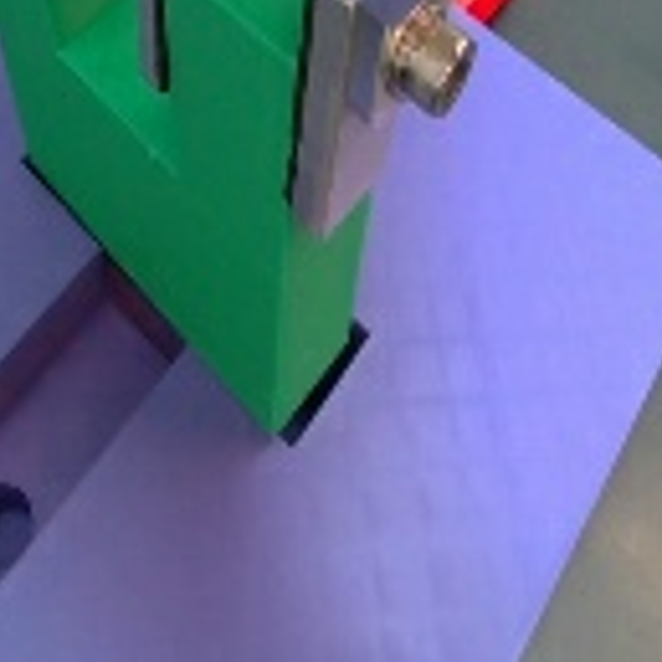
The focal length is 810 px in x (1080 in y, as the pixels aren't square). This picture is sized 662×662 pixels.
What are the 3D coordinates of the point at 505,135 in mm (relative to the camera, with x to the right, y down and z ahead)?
(53, -45, 255)

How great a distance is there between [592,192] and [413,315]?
0.217 ft

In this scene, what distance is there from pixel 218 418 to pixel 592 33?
0.23 meters

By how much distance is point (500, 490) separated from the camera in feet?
0.69

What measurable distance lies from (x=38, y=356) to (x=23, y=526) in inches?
1.41

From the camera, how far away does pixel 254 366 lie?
0.18 meters

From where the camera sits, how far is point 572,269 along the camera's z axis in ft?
0.78

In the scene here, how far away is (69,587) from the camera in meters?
0.18

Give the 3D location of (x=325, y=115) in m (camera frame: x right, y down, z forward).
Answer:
(-0.001, -0.024, 0.119)

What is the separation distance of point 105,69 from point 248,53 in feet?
0.21

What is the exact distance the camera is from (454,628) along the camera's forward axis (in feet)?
0.64

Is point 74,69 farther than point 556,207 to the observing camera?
No

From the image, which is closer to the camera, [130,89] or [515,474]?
[130,89]

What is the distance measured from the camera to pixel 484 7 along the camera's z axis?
1.097 feet

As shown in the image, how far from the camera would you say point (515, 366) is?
224mm

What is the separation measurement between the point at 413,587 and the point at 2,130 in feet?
0.50

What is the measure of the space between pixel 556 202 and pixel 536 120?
0.079 feet

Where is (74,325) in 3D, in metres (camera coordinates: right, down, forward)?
(-0.075, -0.001, 0.228)

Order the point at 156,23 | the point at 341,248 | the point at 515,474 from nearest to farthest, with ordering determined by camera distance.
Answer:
the point at 156,23 < the point at 341,248 < the point at 515,474

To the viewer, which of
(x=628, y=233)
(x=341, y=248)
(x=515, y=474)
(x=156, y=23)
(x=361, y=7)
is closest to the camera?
(x=361, y=7)

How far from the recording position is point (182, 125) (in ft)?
0.49

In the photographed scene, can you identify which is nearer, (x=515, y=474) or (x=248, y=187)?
(x=248, y=187)

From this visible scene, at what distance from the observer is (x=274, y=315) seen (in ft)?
0.54
